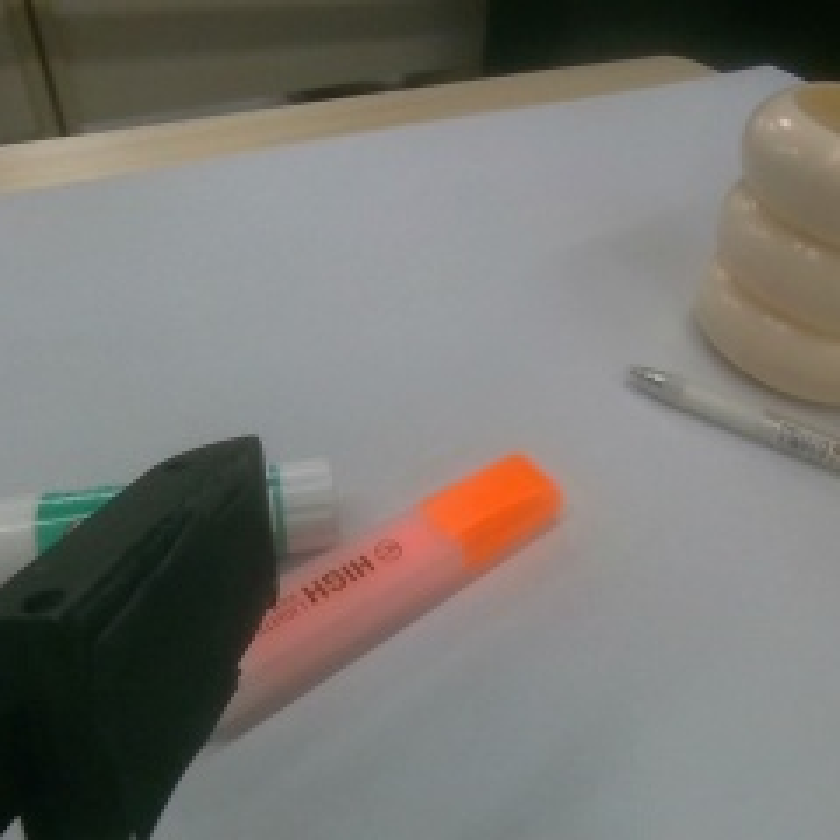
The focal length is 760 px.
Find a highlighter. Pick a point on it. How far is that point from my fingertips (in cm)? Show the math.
Where the fingertips would meet: at (597, 471), depth ≈ 11.4 cm
Highlighter: at (358, 589), depth ≈ 19.6 cm
Ahead = object depth - fingertip depth = 19.6 - 11.4 = 8.2 cm
Right of the fingertips ≈ -5.4 cm
Down from the fingertips ≈ 3.6 cm
Total distance = √(ahead² + right² + down²) = √(8.2² + (-5.4)² + 3.6²) = 10.5 cm
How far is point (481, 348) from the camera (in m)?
0.301
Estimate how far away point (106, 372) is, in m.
0.261
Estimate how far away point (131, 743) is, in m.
0.063
